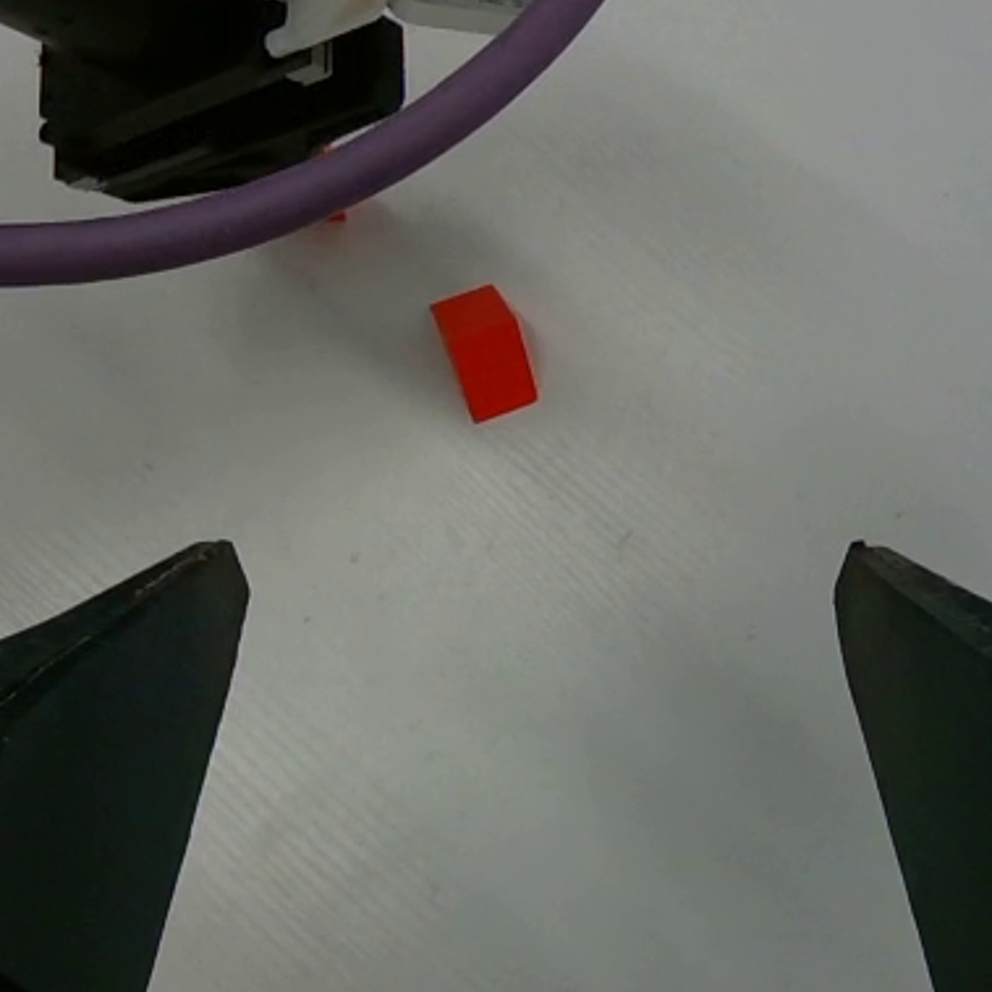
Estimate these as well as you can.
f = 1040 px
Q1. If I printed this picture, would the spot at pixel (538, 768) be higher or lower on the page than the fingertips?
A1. lower

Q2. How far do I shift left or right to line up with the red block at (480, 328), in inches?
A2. 0.8 inches to the left

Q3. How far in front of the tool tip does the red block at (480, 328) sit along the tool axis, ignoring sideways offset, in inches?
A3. 6.9 inches

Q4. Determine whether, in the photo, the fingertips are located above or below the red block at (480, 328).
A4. below

